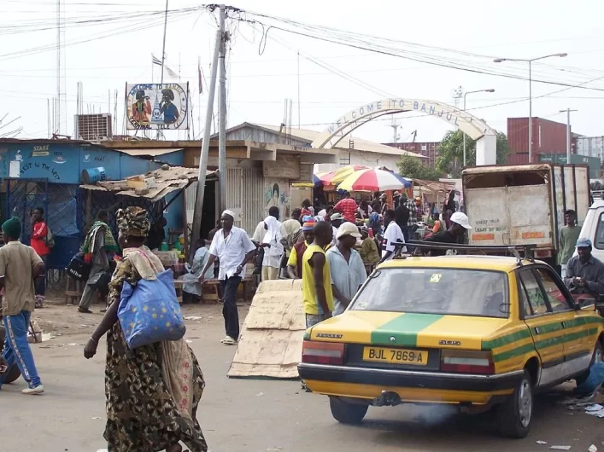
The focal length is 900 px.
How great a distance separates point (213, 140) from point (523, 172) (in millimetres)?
9268

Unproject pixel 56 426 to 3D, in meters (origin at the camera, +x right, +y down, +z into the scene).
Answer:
(-2.09, 1.71, 7.71)

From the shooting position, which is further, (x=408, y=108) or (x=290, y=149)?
(x=408, y=108)

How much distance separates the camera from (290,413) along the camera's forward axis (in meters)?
8.37

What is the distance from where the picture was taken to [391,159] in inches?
2537

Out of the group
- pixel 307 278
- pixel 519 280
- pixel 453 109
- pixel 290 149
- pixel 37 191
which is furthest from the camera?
pixel 453 109

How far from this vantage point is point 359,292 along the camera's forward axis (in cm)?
799

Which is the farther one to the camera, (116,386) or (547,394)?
(547,394)

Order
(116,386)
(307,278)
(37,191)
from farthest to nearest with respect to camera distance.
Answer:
(37,191) → (307,278) → (116,386)

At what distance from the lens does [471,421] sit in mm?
7944

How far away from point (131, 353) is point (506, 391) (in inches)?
116

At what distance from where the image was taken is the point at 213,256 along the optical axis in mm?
12485

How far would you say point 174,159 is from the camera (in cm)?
2206

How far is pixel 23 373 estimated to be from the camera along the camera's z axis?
897 cm

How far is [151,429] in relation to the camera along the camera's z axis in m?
5.47

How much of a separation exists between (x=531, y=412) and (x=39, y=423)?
13.8 ft

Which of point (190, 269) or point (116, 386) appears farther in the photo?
point (190, 269)

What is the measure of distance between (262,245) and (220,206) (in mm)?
3908

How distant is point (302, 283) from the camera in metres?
10.2

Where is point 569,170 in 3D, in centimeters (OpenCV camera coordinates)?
(548, -115, 1833)

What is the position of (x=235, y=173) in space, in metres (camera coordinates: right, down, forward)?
(-1.70, -1.34, 23.08)

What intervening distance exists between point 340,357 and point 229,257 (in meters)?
5.31

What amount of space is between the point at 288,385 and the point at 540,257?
8905 mm
